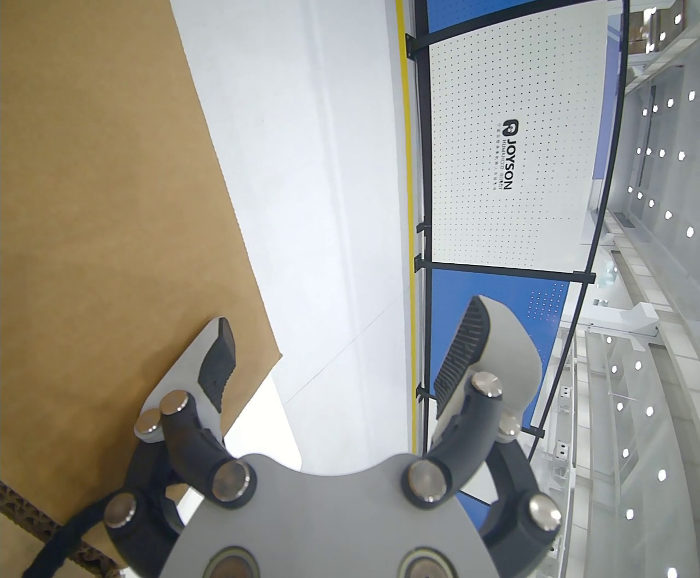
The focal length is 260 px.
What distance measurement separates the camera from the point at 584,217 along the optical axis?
56.67 inches

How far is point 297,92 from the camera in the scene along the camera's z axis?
1.023m

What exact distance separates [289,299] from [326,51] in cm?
112.4

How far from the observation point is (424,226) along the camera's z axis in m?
2.102

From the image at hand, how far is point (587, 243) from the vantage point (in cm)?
148.5

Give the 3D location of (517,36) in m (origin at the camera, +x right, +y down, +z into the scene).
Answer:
(1.002, -1.415, 1.275)

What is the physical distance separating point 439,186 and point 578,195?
2.760ft

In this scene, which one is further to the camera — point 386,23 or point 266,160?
point 386,23

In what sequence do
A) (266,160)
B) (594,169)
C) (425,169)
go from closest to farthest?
(266,160) < (594,169) < (425,169)

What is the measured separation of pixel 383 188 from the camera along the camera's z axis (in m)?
1.648

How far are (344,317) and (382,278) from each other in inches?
17.78

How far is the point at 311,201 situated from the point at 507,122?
1.344 meters

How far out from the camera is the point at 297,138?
1.061 metres

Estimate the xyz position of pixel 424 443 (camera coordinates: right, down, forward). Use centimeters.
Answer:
(104.8, 182.3, 313.2)

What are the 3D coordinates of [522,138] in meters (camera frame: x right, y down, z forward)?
(1.116, -0.919, 1.474)

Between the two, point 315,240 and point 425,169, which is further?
point 425,169

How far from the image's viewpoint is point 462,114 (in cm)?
161.2

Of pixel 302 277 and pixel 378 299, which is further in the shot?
pixel 378 299

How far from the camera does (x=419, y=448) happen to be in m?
3.167

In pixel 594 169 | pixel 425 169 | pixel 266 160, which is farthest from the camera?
pixel 425 169

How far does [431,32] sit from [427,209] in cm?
113.9

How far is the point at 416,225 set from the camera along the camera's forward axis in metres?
2.122

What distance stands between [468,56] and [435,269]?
1.455 m
